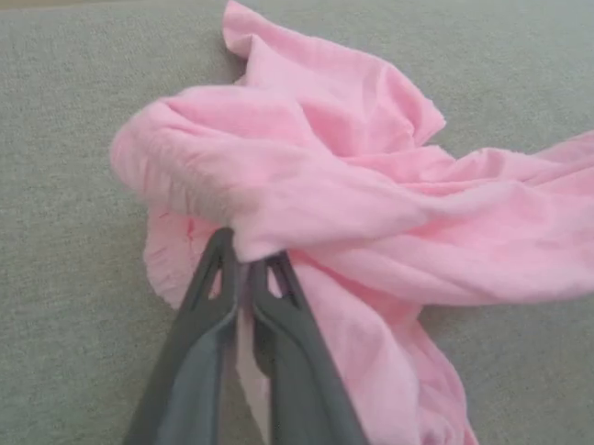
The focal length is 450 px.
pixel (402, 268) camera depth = 14.7 cm.
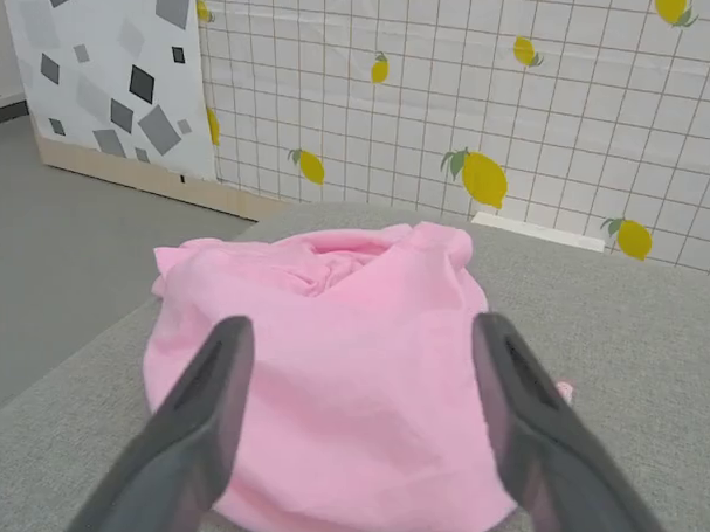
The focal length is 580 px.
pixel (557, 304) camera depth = 39.9 cm.
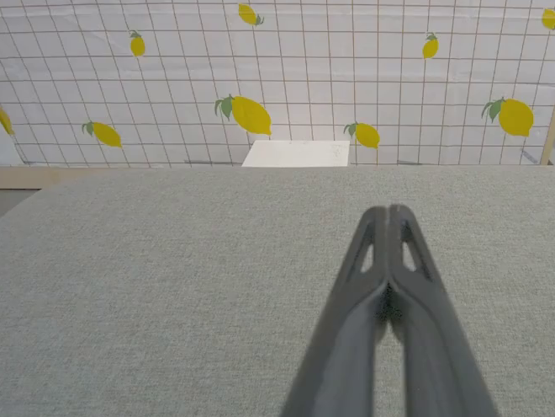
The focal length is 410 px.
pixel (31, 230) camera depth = 42.9 cm.
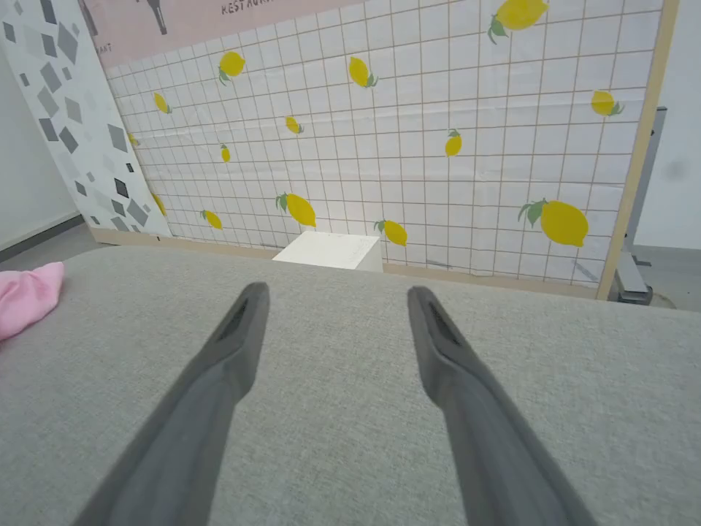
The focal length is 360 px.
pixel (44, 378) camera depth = 25.3 cm.
